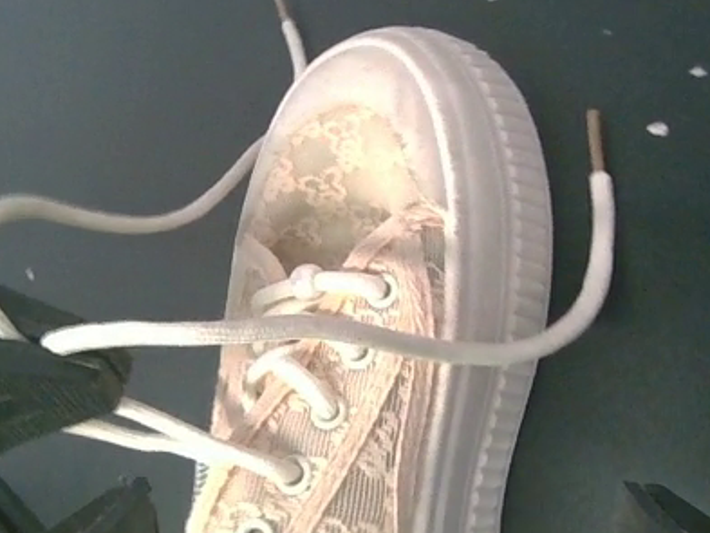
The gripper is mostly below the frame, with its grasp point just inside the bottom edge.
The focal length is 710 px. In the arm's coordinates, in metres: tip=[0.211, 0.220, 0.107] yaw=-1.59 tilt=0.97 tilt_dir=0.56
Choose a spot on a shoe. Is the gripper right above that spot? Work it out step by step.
Shoe: pixel (382, 333)
Where the gripper would land: (646, 514)
Gap right in the image ≈ -0.034 m
Gap up in the image ≈ 0.039 m
Image right, in the arm's axes = (cos(yaw), sin(yaw)) = (cos(-1.59), sin(-1.59)) = (-0.019, -1.000)
Image up, in the arm's axes = (-sin(yaw), cos(yaw)) = (1.000, -0.019)
Move = gap right · image right + gap up · image up = -0.034 · (-0.019, -1.000) + 0.039 · (1.000, -0.019) = (0.040, 0.033) m
Goal = tip + move = (0.211, 0.220) + (0.040, 0.033) = (0.251, 0.253) m
Length of the move = √(0.040² + 0.033²) = 0.052 m
Lined up (within 0.02 m)? 0.052 ≥ 0.02, so no
